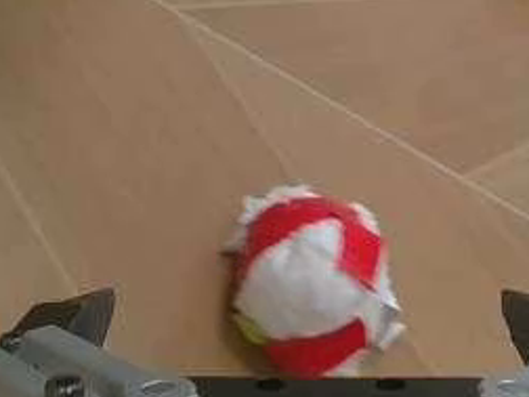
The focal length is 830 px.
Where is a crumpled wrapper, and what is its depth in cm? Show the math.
Location: (311, 280)
Endpoints: (230, 299), (388, 263)
Apparent size = sqrt((388 - 230)^2 + (299 - 263)^2) = 162 px
Actual size: about 5.7 cm
Depth = focal length * actual size / apparent size = 830 * 5.7 / 162 = 29.2 cm
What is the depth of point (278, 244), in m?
0.286
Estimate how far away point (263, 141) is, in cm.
38.9
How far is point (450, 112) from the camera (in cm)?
53.5
